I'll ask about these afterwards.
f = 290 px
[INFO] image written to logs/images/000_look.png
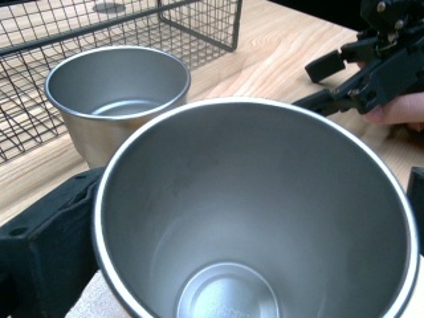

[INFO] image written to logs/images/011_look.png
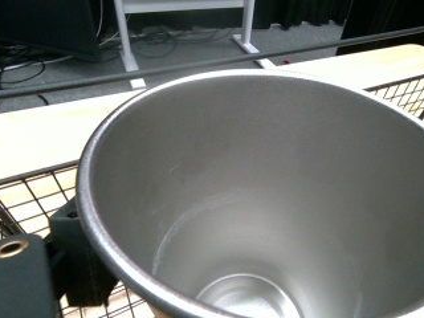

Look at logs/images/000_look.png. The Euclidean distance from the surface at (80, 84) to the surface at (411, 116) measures 25 centimeters.
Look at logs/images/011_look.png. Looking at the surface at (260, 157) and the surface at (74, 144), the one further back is the surface at (74, 144).
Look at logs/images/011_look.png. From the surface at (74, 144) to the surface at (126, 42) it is 143 centimeters.
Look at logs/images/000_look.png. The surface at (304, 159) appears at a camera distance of 11 centimeters.
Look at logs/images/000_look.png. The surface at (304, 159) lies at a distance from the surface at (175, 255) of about 7 centimeters.
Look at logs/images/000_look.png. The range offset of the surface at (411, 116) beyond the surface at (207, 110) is 12 centimeters.
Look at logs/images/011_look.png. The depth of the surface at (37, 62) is 155 centimeters.
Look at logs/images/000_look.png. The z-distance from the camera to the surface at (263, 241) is 15 centimeters.
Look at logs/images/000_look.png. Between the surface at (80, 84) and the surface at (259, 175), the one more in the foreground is the surface at (259, 175).
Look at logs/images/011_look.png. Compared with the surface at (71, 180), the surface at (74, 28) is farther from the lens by 108 centimeters.
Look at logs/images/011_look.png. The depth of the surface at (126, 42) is 152 centimeters.
